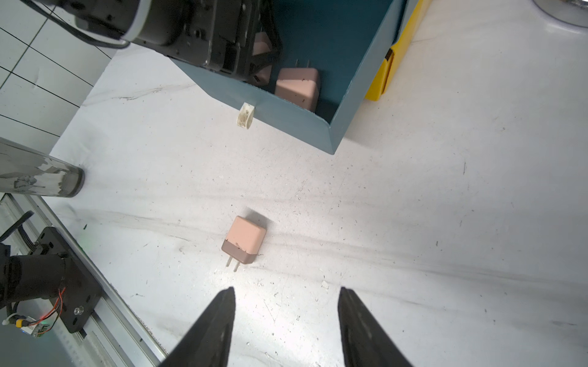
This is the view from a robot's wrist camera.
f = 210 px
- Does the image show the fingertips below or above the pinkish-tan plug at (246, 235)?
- below
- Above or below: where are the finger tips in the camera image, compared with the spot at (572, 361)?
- above
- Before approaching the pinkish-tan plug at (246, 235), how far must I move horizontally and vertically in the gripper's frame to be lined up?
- left 5.3 cm; down 8.1 cm
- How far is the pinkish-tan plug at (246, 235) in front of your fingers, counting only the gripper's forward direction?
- 14.1 cm
